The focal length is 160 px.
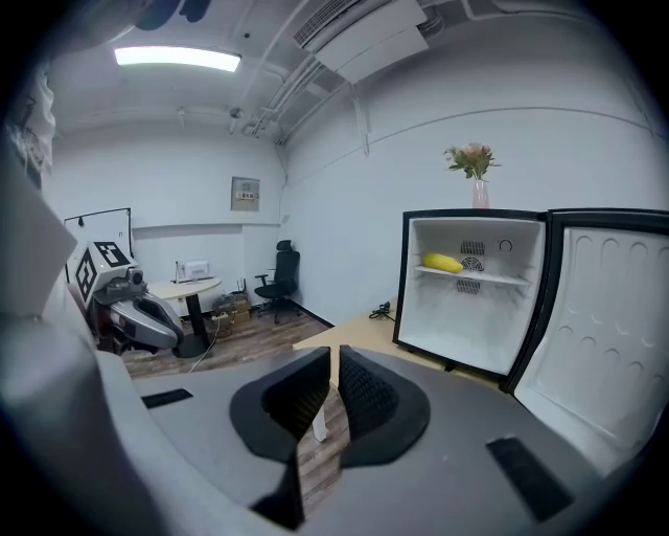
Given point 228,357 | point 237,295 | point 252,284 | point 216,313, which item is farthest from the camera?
point 252,284

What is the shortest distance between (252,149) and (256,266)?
2.083 m

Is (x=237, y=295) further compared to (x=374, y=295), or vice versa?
(x=237, y=295)

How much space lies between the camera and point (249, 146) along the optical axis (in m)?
2.123

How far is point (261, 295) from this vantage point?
2247 mm

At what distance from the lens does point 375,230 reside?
4.650ft

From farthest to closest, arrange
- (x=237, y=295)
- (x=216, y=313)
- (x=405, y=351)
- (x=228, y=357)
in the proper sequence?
1. (x=237, y=295)
2. (x=216, y=313)
3. (x=228, y=357)
4. (x=405, y=351)

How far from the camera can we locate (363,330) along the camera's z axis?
681 mm

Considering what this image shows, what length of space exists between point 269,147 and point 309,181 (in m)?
1.324

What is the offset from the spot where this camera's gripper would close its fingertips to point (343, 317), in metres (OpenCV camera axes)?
(0.100, 0.540, 1.774)

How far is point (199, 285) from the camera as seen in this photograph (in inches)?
51.65

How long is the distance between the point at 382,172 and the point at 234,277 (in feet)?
8.377

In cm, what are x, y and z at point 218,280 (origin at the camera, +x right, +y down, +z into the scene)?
(-134.3, 12.4, 157.5)

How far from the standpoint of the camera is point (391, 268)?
1334 mm

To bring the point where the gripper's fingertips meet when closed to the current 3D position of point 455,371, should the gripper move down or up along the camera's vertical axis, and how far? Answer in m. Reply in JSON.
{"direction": "down", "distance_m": 0.271}

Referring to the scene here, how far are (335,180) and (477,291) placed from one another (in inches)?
70.19

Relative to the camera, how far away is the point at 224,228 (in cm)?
214.2

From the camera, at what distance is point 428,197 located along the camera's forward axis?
1026 mm

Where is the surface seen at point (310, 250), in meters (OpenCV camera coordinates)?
(-0.355, -0.264, 2.230)

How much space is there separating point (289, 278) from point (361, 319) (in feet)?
6.370

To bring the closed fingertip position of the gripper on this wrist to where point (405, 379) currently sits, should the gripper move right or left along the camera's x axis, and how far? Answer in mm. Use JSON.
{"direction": "right", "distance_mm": 39}

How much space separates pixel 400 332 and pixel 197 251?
2726 mm

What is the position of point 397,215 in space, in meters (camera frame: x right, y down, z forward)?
(0.520, -0.454, 1.238)

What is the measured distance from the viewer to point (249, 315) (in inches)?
90.01

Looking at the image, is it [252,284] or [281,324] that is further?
[252,284]

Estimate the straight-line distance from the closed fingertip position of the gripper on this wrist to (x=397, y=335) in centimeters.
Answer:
51.0

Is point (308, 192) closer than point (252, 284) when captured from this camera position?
Yes
